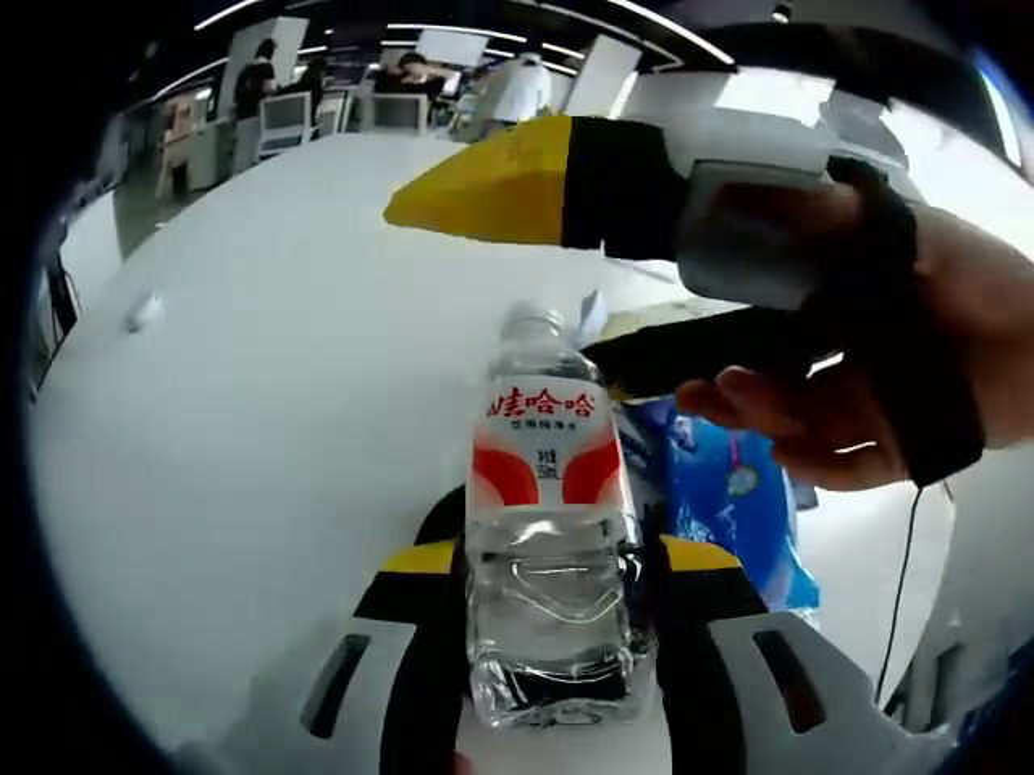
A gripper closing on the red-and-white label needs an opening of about 4.5 centimeters.
